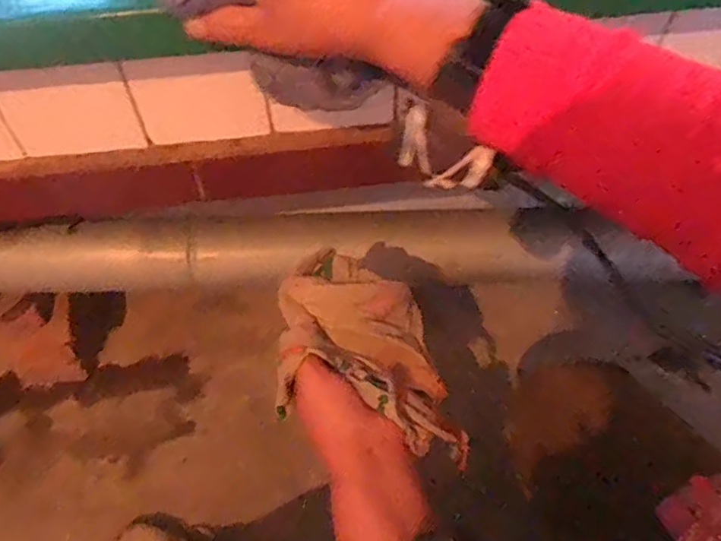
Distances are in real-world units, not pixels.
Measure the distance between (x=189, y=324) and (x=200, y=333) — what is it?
0.024 metres

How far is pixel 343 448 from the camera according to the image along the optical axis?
398mm

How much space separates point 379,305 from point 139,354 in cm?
65.2

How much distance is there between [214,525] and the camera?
0.864 m

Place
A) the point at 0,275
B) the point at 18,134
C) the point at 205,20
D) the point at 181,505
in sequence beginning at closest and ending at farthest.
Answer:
the point at 205,20
the point at 18,134
the point at 0,275
the point at 181,505

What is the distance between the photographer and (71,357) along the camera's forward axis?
0.937m

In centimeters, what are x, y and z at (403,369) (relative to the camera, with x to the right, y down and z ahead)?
(3.2, 7.6, 45.5)

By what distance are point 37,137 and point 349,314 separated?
1.014ft

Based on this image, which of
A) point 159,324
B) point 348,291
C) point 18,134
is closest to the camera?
point 348,291

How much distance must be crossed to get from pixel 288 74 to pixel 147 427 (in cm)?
72.4

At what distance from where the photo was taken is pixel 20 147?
494 millimetres

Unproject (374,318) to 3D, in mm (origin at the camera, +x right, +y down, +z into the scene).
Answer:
(10, 36, 443)

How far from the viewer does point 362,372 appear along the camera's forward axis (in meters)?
0.418

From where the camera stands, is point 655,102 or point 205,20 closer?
point 655,102

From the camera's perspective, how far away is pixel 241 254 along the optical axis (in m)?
0.714

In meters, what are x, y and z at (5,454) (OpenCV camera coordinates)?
(-0.565, 0.293, 0.905)

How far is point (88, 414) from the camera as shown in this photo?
3.096 feet

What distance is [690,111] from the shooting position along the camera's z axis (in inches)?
11.31

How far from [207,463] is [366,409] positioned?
593 millimetres

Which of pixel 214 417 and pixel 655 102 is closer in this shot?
pixel 655 102

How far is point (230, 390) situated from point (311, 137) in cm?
57.6

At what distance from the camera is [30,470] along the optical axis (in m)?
0.912

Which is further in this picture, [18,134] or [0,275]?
[0,275]
